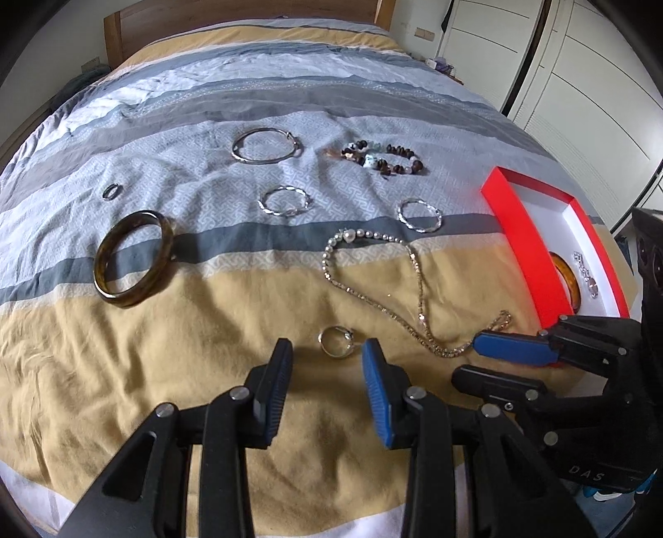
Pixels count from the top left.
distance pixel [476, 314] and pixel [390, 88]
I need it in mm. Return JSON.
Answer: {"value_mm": 477}
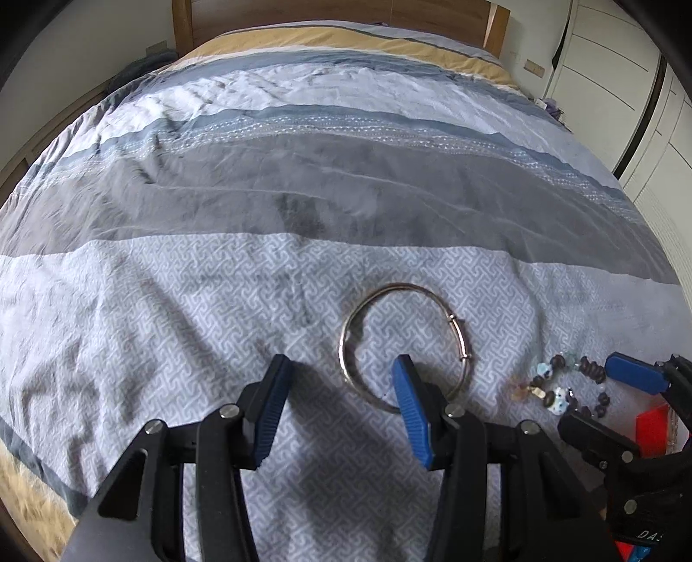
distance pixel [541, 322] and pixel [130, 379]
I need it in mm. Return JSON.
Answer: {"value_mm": 244}
